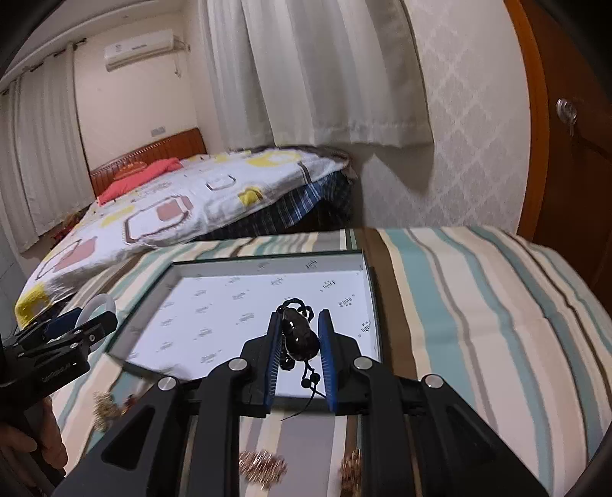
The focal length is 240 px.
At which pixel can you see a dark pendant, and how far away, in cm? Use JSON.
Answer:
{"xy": [300, 340], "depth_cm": 11.4}

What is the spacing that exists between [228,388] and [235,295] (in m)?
0.276

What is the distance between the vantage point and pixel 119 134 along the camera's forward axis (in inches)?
67.29

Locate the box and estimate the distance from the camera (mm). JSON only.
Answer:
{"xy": [267, 264], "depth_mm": 350}

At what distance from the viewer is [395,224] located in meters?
0.911

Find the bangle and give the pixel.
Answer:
[95,304]

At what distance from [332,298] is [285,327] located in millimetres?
183

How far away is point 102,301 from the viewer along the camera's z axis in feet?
0.602

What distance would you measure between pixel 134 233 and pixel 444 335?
817 mm

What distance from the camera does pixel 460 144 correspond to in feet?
1.722

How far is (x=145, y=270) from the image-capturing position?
0.441 m

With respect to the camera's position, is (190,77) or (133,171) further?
(190,77)

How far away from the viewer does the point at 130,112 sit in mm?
1682

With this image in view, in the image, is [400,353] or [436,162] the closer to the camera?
[400,353]

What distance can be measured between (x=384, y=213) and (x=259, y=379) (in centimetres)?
97.0

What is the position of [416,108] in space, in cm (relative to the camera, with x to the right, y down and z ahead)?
(36.7, -47.6, 54.1)

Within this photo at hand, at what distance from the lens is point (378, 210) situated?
3.119ft

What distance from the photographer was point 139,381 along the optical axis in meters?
0.212

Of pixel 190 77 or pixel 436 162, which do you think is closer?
pixel 436 162

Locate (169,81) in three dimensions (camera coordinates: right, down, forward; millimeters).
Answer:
(-1495, -2100, 1790)
